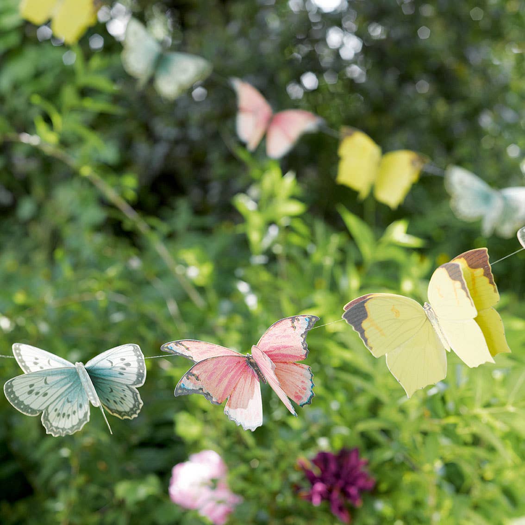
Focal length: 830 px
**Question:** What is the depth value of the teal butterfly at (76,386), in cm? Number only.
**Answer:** 58.0

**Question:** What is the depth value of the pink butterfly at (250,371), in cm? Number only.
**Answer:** 57.8

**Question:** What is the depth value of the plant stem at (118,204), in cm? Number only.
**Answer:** 105.8

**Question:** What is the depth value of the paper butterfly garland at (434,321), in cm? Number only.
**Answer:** 56.6

